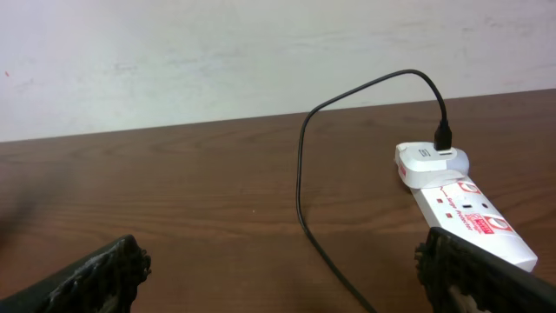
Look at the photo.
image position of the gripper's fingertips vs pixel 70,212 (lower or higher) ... lower
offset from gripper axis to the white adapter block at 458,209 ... right by 18.6 centimetres; down by 9.8 centimetres
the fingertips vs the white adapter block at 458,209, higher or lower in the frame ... lower
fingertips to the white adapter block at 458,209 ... 26.8 centimetres
